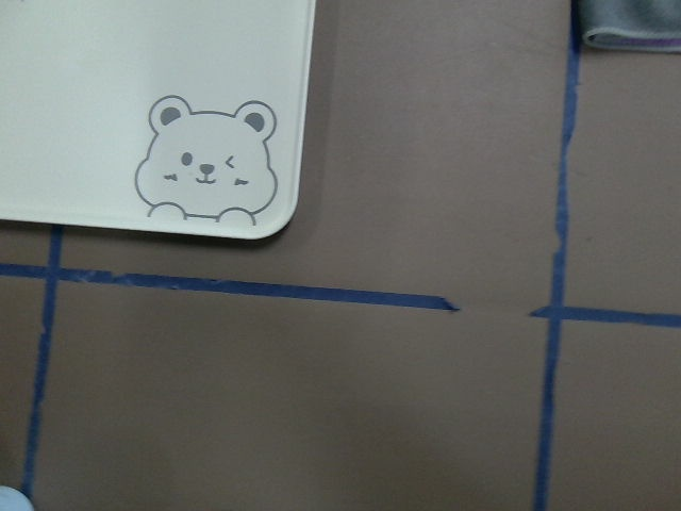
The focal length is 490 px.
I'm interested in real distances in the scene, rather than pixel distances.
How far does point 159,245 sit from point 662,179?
0.395 meters

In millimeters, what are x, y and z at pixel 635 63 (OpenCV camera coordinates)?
(231, -150, 384)

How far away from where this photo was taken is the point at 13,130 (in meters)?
0.397

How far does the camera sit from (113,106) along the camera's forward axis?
396 millimetres

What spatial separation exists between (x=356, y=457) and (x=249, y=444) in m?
0.083

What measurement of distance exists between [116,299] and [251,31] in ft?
0.786

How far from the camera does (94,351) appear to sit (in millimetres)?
388

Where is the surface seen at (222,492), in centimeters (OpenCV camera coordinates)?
(-9.1, 18.3, 37.8)

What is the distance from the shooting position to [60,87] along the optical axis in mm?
398

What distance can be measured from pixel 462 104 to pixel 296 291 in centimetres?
19.6

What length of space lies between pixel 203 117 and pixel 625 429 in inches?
15.91

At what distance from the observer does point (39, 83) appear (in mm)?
399

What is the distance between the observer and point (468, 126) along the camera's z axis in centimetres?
38.6

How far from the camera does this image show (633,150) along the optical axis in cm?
38.1

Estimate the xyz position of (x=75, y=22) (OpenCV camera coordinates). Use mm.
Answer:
(-218, -189, 401)

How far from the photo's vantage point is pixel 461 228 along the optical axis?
0.382 metres

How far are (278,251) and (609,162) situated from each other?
0.874 ft

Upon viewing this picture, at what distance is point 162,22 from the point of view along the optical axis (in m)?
0.398
